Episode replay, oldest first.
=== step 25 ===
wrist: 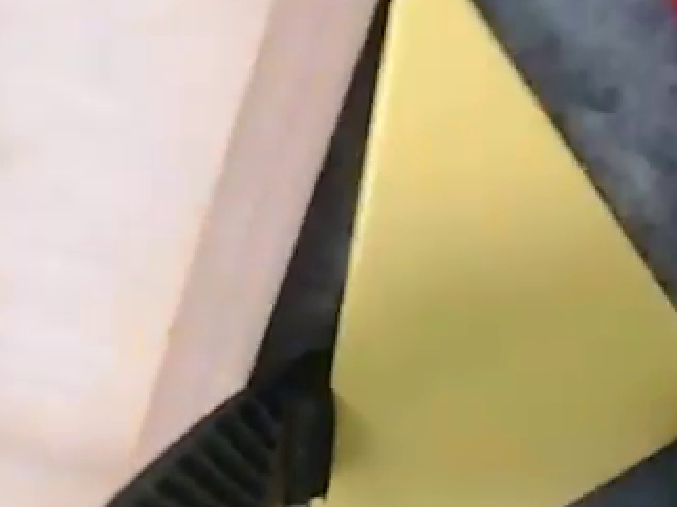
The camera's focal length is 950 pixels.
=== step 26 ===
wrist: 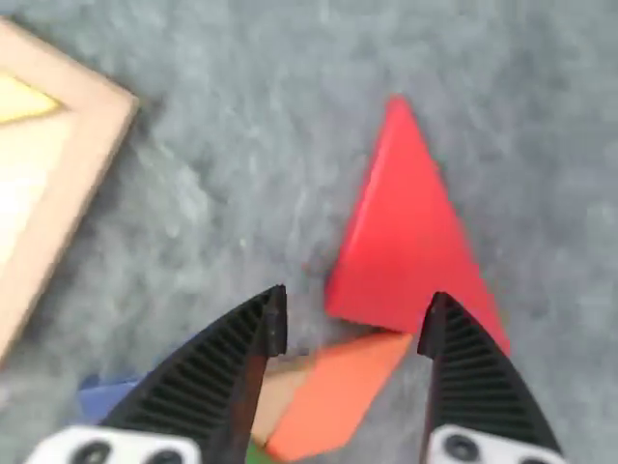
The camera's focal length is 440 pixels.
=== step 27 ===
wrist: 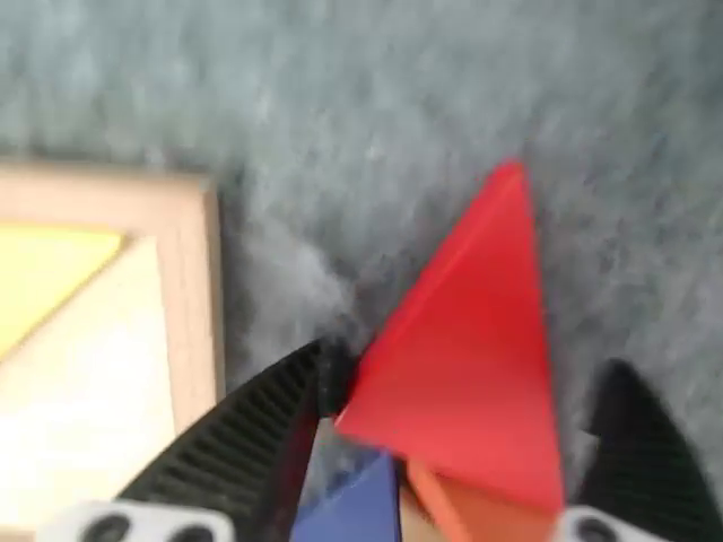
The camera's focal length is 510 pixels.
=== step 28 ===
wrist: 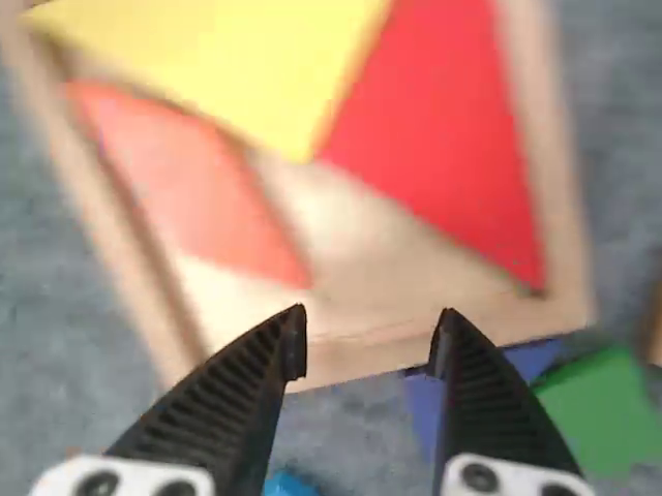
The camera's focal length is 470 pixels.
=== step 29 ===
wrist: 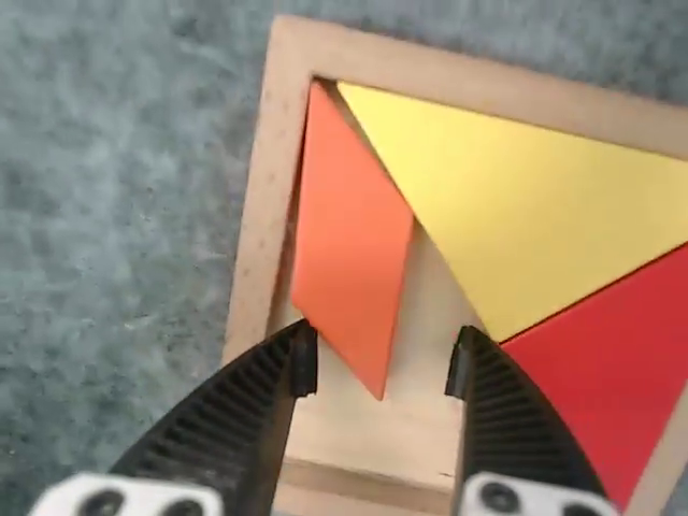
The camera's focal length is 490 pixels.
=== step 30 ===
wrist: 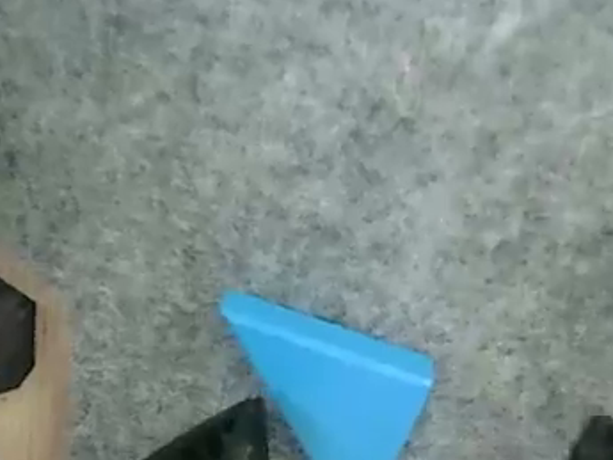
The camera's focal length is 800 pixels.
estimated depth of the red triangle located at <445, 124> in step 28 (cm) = 11.4
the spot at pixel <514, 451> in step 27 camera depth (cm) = 11.9
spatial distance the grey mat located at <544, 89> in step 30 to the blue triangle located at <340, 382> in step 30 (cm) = 5.2
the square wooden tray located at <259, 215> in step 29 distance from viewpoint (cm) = 11.6
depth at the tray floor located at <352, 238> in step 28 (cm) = 12.9
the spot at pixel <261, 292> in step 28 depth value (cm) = 13.4
